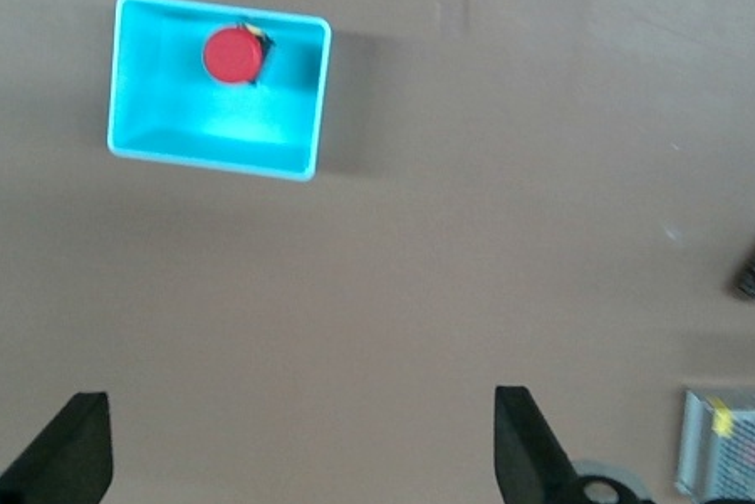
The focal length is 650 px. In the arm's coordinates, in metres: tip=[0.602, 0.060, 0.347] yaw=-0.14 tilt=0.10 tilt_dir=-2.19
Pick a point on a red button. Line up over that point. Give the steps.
Red button: pixel (232, 49)
Going straight down, the gripper lands at: (356, 156)
Gap right in the image ≈ -0.076 m
Gap up in the image ≈ 0.085 m
Image right, in the arm's axes = (cos(yaw), sin(yaw)) = (cos(-0.14), sin(-0.14)) = (0.990, -0.140)
Image up, in the arm's axes = (-sin(yaw), cos(yaw)) = (0.140, 0.990)
Move = gap right × image right + gap up × image up = -0.076 × (0.990, -0.140) + 0.085 × (0.140, 0.990) = (-0.063, 0.095) m
New position = tip + move = (0.602, 0.060) + (-0.063, 0.095) = (0.539, 0.155) m
Distance to move = √((-0.063)² + 0.095²) = 0.114 m
Lined up already (within 0.02 m)? 0.114 ≥ 0.02, so no
